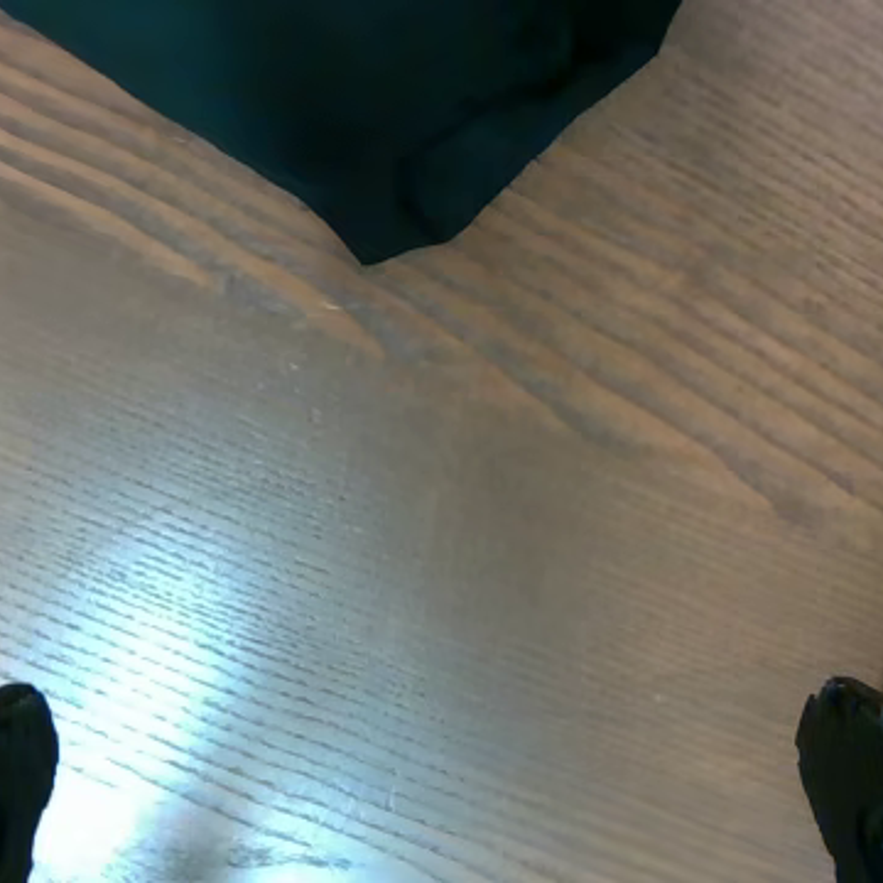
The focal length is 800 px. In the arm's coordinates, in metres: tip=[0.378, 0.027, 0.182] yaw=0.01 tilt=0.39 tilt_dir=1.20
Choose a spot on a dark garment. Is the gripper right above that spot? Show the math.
Dark garment: at (388, 101)
Spot straight below the gripper: (346, 487)
Gap right in the picture ≈ 0.010 m
Gap up in the picture ≈ 0.118 m
Picture right, in the arm's axes = (cos(yaw), sin(yaw)) = (cos(0.01), sin(0.01)) = (1.000, 0.010)
Picture up, in the arm's axes = (-sin(yaw), cos(yaw)) = (-0.010, 1.000)
Move = gap right × picture right + gap up × picture up = 0.010 × (1.000, 0.010) + 0.118 × (-0.010, 1.000) = (0.009, 0.118) m
Goal = tip + move = (0.378, 0.027) + (0.009, 0.118) = (0.387, 0.145) m
Distance to move = √(0.009² + 0.118²) = 0.118 m
Lined up (within 0.02 m)? 0.118 ≥ 0.02, so no
